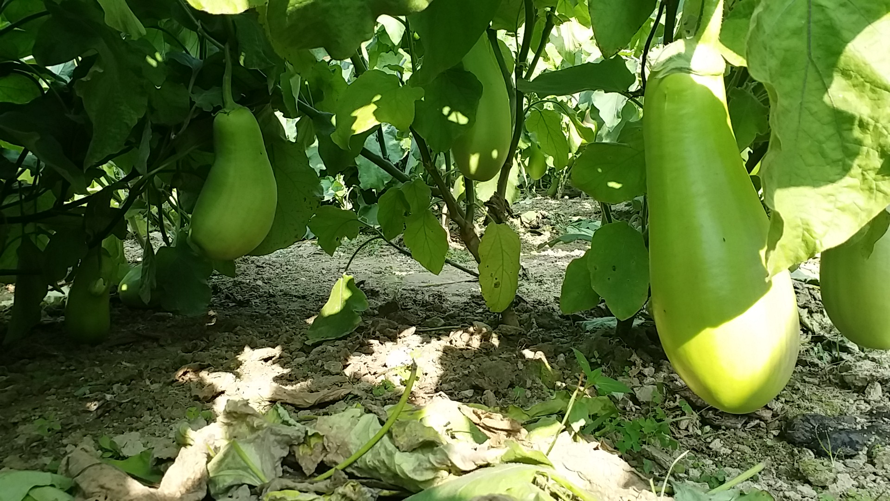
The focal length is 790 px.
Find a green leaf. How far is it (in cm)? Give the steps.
Pixel: (289, 187)
Edge pixels: (270, 109), (291, 244)
Size in pixels = sqrt((291 - 270)**2 + (244 - 109)**2) = 137 px
Physical size ~ 16.4 cm
Distance from the camera = focal length * physical size / size in pixels = 790 * 16.4 / 137 = 94.6 cm
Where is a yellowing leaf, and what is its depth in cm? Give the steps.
Pixel: (499, 266)
Edge pixels: (498, 311), (499, 225)
Size in pixels = sqrt((499 - 498)**2 + (311 - 225)**2) = 86 px
Physical size ~ 10.0 cm
Distance from the camera = focal length * physical size / size in pixels = 790 * 10.0 / 86 = 91.9 cm
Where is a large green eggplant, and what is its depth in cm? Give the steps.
Pixel: (235, 189)
Edge pixels: (226, 260), (244, 107)
Size in pixels = sqrt((244 - 226)**2 + (260 - 107)**2) = 154 px
Physical size ~ 14.4 cm
Distance from the camera = focal length * physical size / size in pixels = 790 * 14.4 / 154 = 73.9 cm
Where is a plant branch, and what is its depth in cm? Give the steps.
Pixel: (379, 432)
Edge pixels: (320, 480), (416, 363)
Size in pixels = sqrt((416 - 320)**2 + (480 - 363)**2) = 151 px
Physical size ~ 12.4 cm
Distance from the camera = focal length * physical size / size in pixels = 790 * 12.4 / 151 = 64.9 cm
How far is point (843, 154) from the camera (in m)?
0.355
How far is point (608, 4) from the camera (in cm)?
50.1
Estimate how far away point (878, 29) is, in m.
0.358
